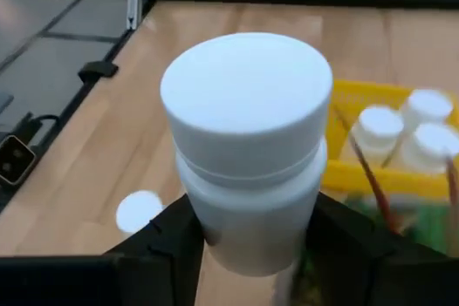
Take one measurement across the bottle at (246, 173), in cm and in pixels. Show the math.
Actual size ≈ 7.4 cm
Edges: (246, 33), (246, 275)
Apparent size = 275 - 33 = 242 px
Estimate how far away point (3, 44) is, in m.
2.104
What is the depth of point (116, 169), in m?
0.325
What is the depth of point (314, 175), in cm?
6.9
